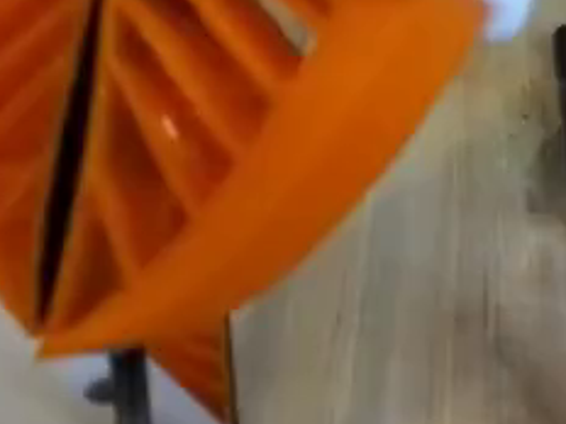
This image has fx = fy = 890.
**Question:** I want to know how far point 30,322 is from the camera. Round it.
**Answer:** 12 cm

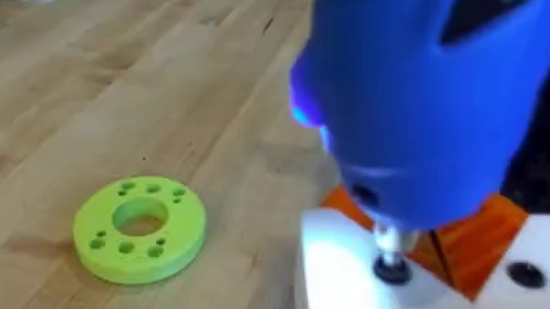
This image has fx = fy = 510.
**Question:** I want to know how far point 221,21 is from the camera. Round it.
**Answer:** 66 cm

